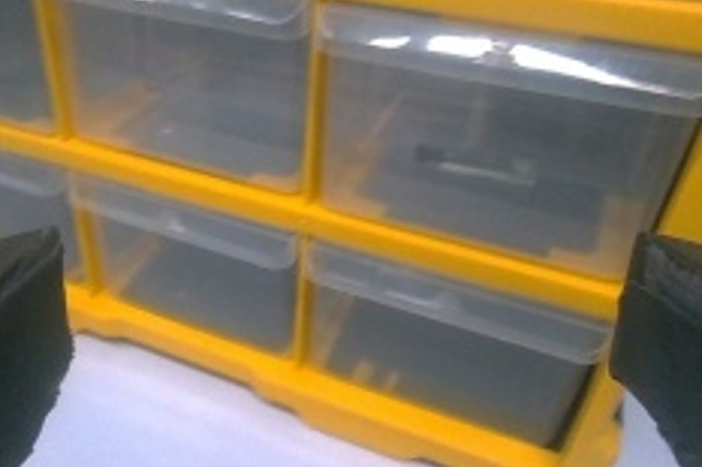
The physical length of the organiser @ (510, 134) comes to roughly 11.3 cm.
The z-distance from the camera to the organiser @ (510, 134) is 21.1 cm.
